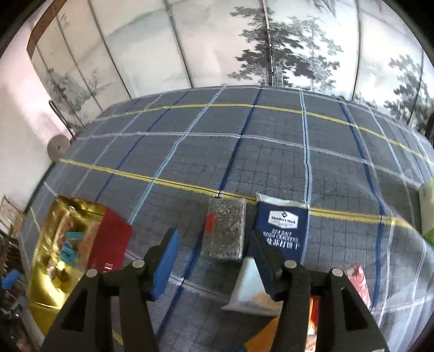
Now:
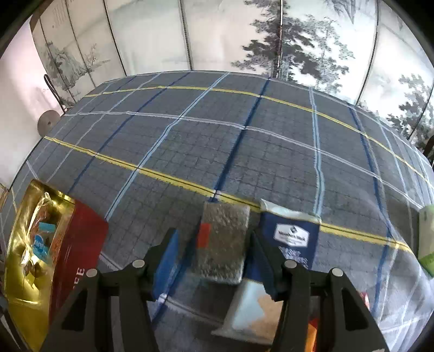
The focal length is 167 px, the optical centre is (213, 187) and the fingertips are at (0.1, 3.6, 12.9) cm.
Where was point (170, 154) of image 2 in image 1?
[180, 165]
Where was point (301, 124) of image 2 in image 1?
[291, 126]
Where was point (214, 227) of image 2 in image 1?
[218, 216]
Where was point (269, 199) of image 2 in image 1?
[263, 193]
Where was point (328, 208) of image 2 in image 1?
[318, 195]
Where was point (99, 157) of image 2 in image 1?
[118, 173]
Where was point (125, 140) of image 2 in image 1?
[139, 157]
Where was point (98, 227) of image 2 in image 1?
[123, 230]
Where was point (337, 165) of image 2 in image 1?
[326, 157]
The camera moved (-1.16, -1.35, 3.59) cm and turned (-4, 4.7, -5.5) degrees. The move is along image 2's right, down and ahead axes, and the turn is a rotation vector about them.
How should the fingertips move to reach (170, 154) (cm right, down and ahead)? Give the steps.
Match in image 1: (180, 165)
Lens distortion: small
With the camera's turn undone = (180, 165) rotated by (4, -4.7, 5.5) degrees = (168, 149)
Disparity in y = 149 - 154 = -5 px, too small to triangulate
Depth ~ 20.0 cm
Right of the camera ~ -5.4 cm
Down from the camera ~ -4.1 cm
From the fingertips = (right, down, depth) - fingertips = (-5.4, -4.1, 20.0) - (0.1, 3.6, 12.9) = (-5.5, -7.7, 7.1) cm
Between the fingers? no
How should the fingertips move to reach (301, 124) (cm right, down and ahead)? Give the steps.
Match in image 1: (291, 126)
Lens distortion: too large to triangulate
Depth ~ 22.0 cm
Right of the camera ~ 13.6 cm
Down from the camera ~ -9.8 cm
From the fingertips = (right, down, depth) - fingertips = (13.6, -9.8, 22.0) - (0.1, 3.6, 12.9) = (13.5, -13.4, 9.1) cm
Between the fingers? no
